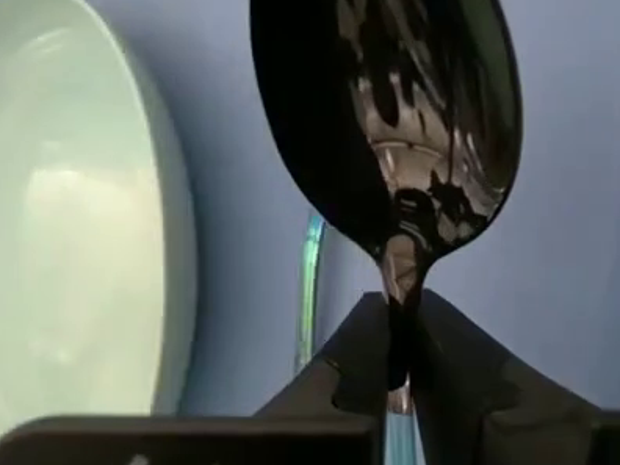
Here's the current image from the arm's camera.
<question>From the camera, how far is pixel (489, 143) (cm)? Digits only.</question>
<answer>8.4</answer>
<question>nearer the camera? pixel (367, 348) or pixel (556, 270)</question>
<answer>pixel (367, 348)</answer>
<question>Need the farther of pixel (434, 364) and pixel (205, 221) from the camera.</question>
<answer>pixel (205, 221)</answer>
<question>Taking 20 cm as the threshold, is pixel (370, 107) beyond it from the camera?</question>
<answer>No.</answer>
